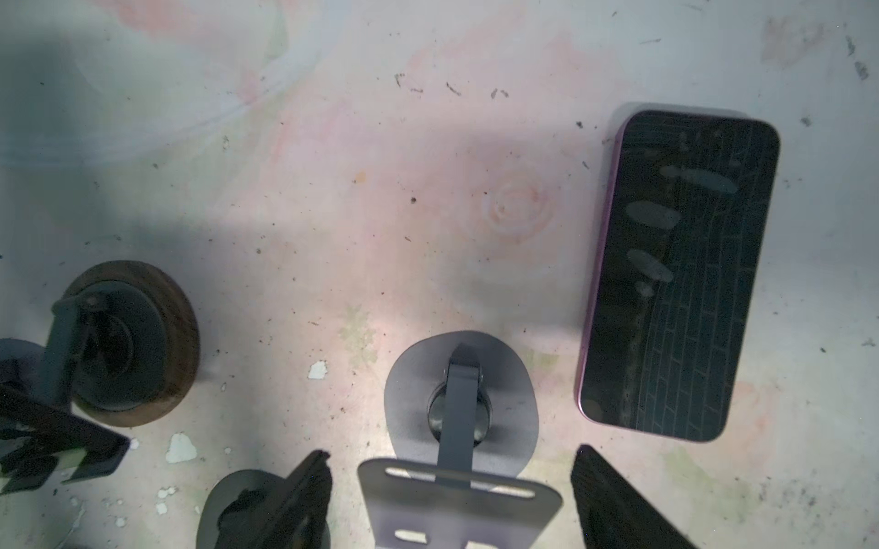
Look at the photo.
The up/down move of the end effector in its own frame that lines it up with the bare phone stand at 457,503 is 0.7 cm down.
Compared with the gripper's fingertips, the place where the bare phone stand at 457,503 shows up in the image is lower.
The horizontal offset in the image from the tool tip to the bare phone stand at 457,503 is 0.4 cm to the right.
